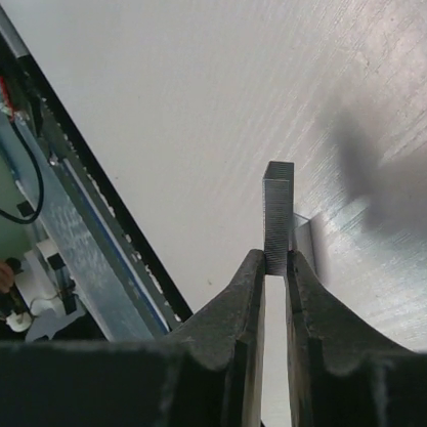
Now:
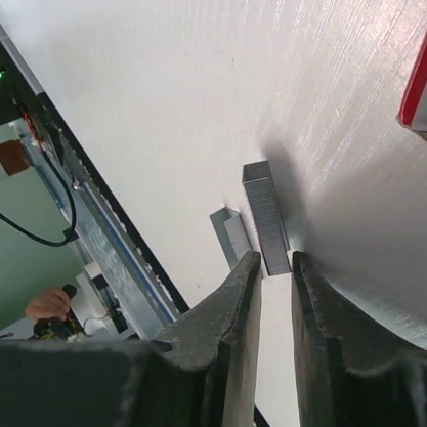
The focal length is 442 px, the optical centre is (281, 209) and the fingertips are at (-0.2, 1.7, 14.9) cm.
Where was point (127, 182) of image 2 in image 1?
[129, 167]
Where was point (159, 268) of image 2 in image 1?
[152, 258]
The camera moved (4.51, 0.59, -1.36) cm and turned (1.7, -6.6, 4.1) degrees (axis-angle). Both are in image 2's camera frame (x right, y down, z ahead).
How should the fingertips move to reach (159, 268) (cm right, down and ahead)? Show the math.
Same point in image 1: (152, 258)
Lens distortion: small
With the camera's turn undone = (152, 258) rotated by (-1.7, 6.6, -4.1) degrees = (209, 277)
Parallax in x = 209 − 159 = 50 px
Pixels from centre = 209 − 281 = -72 px
Depth = (focal length × move right − pixels from centre × move ahead) ÷ parallax = (442 × 4.51 − (-72) × (-1.36)) ÷ 50 = (1993.42 − 97.92) ÷ 50 = 1895.5 ÷ 50 = 37.9 cm
Right of the camera = (x − centre x) × depth ÷ focal length = (159 − 281) × 37.9 ÷ 442 = -10.5 cm
Down from the camera = (y − centre y) × depth ÷ focal length = (268 − 209) × 37.9 ÷ 442 = 5.1 cm
Offset = (right, down, depth) − fingertips = (-10.5, 5.1, 37.9) − (-0.2, 1.7, 14.9) = (-10.3, 3.4, 23.0) cm
Would closing now pinch that exact spot? no
